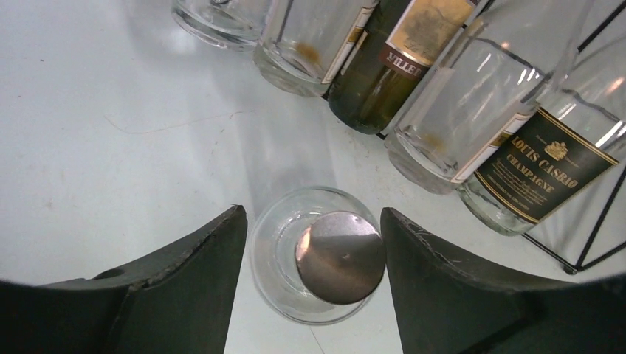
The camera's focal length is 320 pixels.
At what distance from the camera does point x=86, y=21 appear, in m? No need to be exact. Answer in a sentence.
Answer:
Its depth is about 0.37 m.
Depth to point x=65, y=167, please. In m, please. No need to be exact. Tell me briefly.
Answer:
0.33 m, roughly.
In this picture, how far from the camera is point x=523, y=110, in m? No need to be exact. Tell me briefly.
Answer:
About 0.25 m.
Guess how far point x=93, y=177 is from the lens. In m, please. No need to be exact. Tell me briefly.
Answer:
0.33 m, roughly.
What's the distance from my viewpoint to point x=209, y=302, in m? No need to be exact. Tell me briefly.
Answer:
Approximately 0.10 m.
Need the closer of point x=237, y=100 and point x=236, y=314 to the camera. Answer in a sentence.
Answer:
Point x=236, y=314 is nearer the lens.
